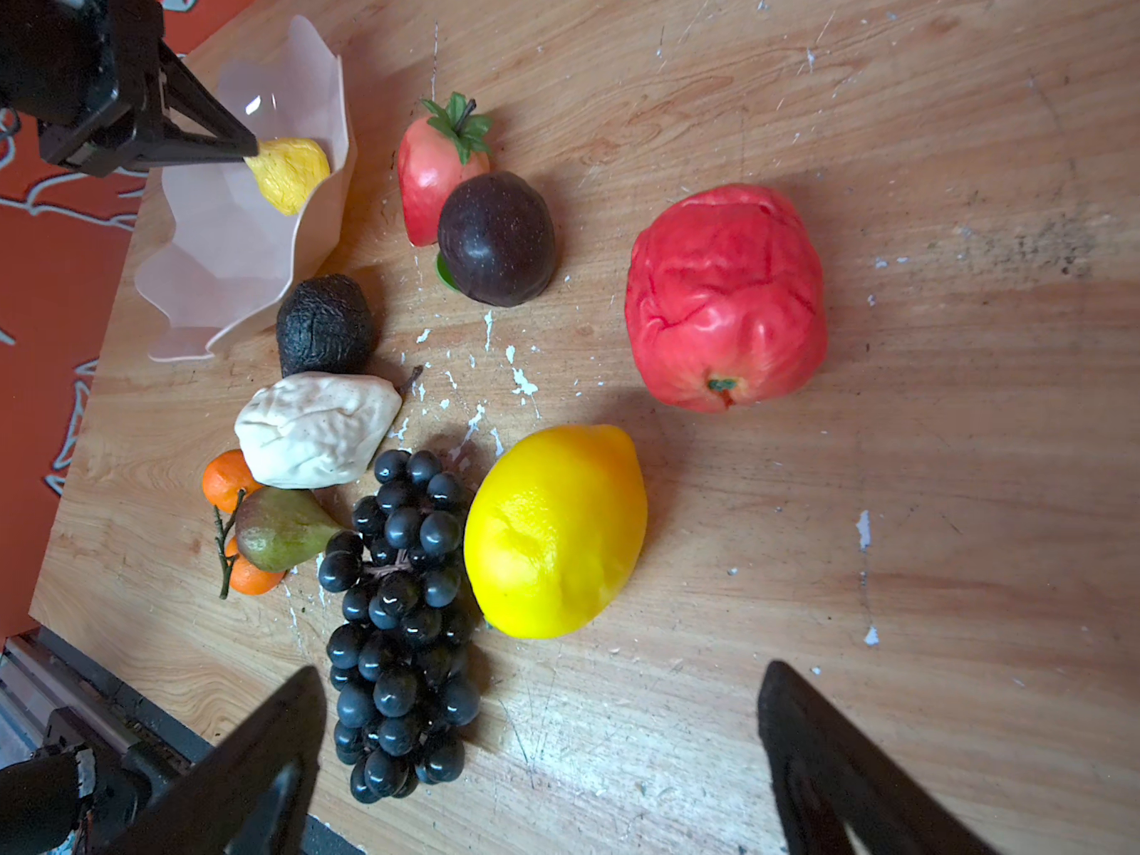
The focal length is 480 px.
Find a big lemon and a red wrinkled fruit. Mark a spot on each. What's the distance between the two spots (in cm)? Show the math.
Big lemon: at (556, 532), depth ≈ 17.1 cm
Red wrinkled fruit: at (726, 298), depth ≈ 14.5 cm
Gap in the image plane ≈ 8.8 cm
Depth gap = 17.1 − 14.5 = 2.6 cm
Straight-line distance = √(gap in the image plane² + depth gap²) = √(8.8² + 2.6²) = 9.2 cm
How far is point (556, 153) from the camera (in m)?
0.287
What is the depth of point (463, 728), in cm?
23.8
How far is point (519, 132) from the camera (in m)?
0.307
